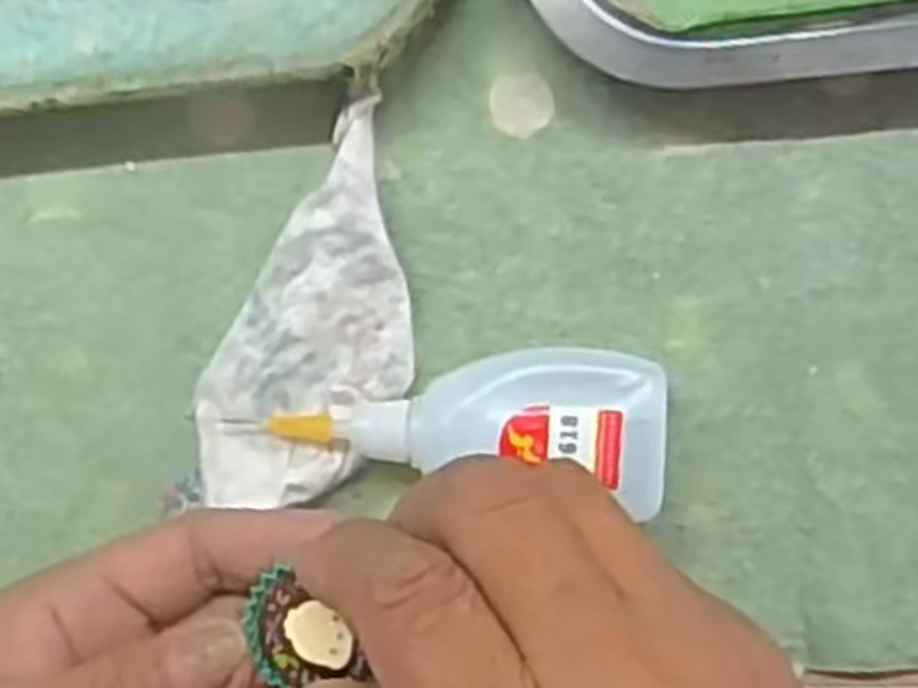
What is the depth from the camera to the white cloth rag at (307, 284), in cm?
34.0
